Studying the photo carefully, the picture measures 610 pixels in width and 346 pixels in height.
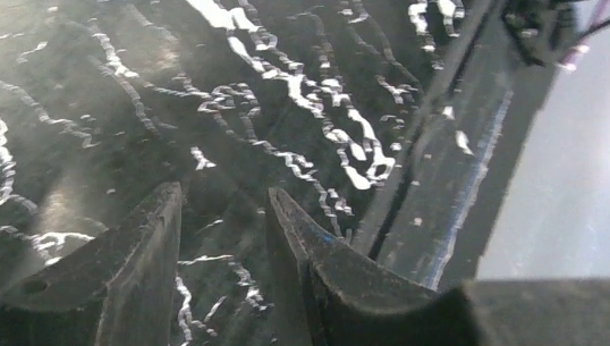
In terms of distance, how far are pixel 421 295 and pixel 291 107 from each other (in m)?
0.240

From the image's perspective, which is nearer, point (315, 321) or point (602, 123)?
point (315, 321)

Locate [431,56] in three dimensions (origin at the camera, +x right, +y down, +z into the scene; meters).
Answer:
(0.100, -0.095, 0.410)

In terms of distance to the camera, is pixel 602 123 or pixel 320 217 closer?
pixel 320 217

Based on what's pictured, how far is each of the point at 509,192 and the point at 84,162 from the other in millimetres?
409

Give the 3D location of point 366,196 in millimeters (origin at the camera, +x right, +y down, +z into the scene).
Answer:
(42, 16, 360)

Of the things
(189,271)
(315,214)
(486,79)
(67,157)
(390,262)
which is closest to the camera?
(67,157)

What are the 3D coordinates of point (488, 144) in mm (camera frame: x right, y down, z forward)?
(163, -27, 473)

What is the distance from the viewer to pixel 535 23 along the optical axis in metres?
0.512

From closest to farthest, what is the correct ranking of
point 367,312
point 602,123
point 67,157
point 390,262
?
point 367,312
point 67,157
point 390,262
point 602,123

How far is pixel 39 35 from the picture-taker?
0.200m

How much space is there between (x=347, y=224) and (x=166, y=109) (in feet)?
0.514

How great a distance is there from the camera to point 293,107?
1.010 ft

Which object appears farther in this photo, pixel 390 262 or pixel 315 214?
pixel 390 262

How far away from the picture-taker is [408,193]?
399 mm

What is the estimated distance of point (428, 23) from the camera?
15.95 inches

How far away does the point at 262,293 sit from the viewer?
0.297 meters

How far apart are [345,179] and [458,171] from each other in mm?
144

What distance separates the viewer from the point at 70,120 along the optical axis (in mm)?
213

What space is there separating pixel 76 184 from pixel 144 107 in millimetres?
51

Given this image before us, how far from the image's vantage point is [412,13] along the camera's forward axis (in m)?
0.390

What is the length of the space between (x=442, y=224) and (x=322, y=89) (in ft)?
0.571

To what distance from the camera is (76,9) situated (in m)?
0.211
